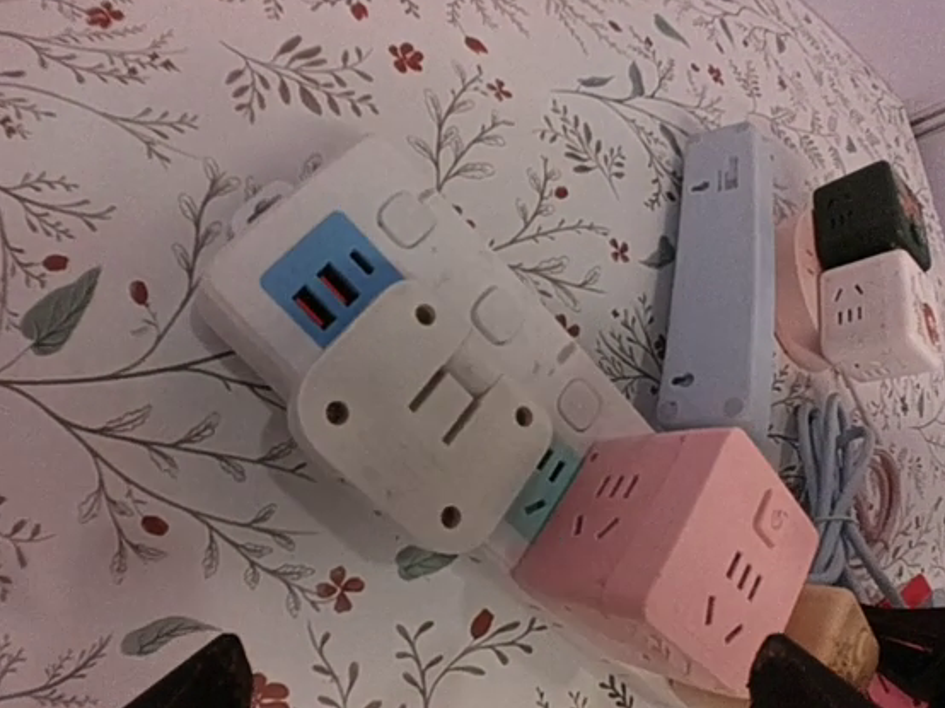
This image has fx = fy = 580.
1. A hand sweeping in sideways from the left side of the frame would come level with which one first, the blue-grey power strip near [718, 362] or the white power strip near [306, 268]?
The white power strip
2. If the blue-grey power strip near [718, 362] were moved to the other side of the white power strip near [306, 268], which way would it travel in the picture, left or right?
Left
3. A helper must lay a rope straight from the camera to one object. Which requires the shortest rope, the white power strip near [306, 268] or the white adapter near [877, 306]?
The white power strip
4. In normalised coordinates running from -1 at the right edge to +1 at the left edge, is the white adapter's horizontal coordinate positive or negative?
Negative
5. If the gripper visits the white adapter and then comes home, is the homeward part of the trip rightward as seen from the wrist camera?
No
